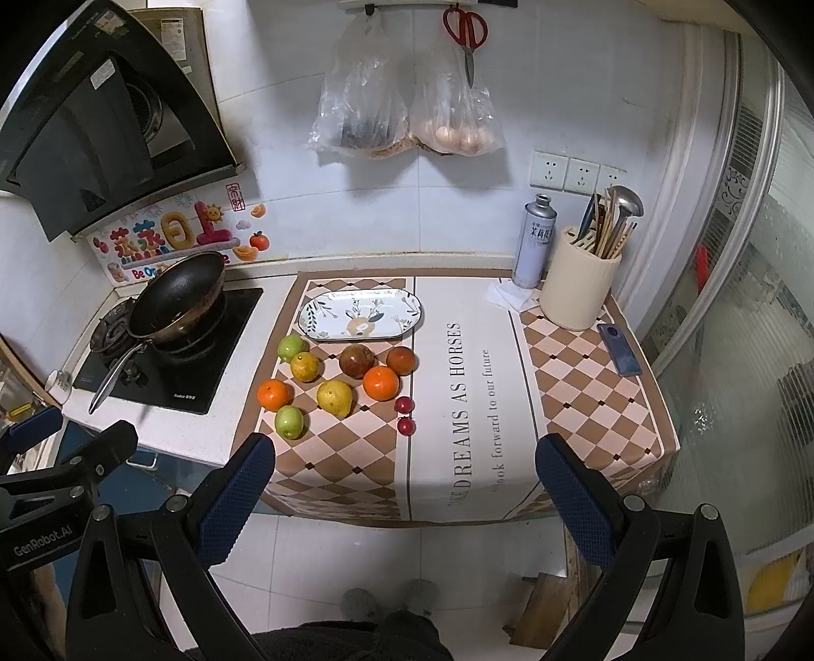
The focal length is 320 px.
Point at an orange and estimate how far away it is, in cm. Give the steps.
Position in the image: (380, 382)
Endpoints: (368, 370), (394, 396)
Apparent size = √((394 − 368)² + (396 − 370)²) = 37 px
Actual size ≈ 6.6 cm
Distance from the camera = focal length × actual size / apparent size = 320 × 6.6 / 37 = 57.1 cm
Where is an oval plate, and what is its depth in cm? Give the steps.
Position in the image: (346, 315)
Endpoints: (299, 318), (422, 311)
Apparent size = √((422 − 299)² + (318 − 311)²) = 123 px
Actual size ≈ 28.4 cm
Distance from the camera = focal length × actual size / apparent size = 320 × 28.4 / 123 = 73.9 cm
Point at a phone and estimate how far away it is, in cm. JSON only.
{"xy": [623, 356], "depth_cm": 59.9}
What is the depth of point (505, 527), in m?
1.048
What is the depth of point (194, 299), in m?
0.713
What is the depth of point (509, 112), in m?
0.507
